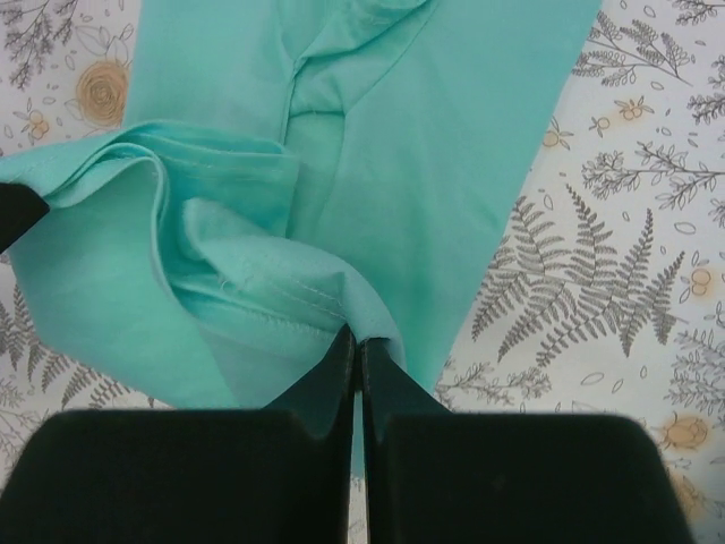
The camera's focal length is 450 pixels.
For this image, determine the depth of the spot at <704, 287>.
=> 229 millimetres
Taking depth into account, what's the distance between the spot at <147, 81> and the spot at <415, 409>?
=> 271 millimetres
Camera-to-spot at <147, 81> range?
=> 264 millimetres
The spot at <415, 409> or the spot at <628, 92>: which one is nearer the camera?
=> The spot at <415, 409>
